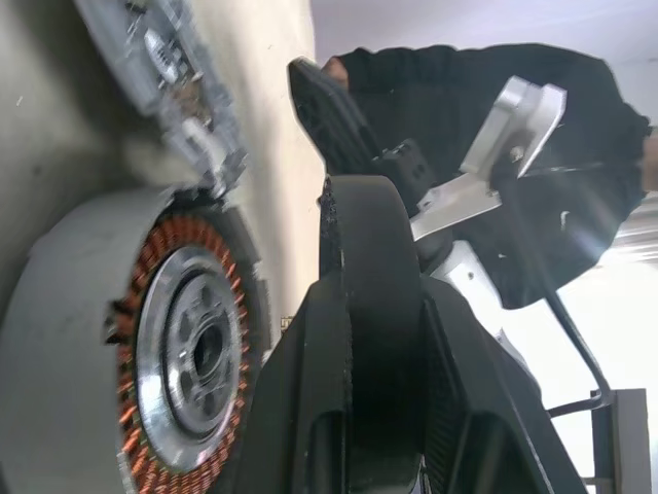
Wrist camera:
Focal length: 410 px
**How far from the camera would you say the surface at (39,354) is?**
About 7.7 cm.

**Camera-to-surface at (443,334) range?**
About 6.5 cm.

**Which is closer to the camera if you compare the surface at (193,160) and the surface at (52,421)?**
The surface at (52,421).

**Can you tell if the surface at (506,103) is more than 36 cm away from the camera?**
No.

